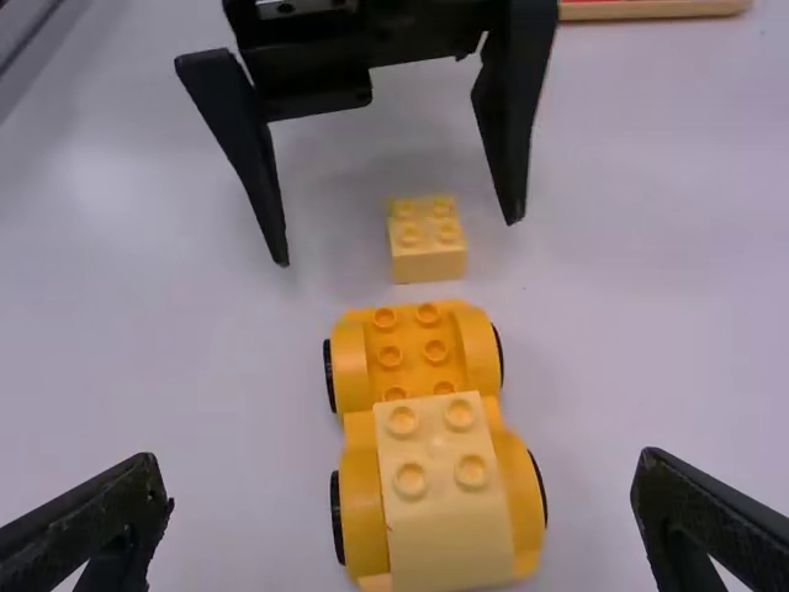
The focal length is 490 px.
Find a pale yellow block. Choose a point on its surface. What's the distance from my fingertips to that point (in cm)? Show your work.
Where the fingertips would meet: at (399, 479), depth ≈ 9.5 cm
Pale yellow block: at (441, 487), depth ≈ 12.4 cm
Forward = object depth − fingertip depth = 12.4 − 9.5 = 2.9 cm
Right of the fingertips ≈ 1.1 cm
Down from the fingertips ≈ 1.3 cm
Straight-line distance = √(forward² + right² + down²) = √(2.9² + 1.1² + 1.3²) = 3.4 cm
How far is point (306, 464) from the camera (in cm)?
16.7
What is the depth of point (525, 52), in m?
0.17
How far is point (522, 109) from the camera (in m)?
0.18
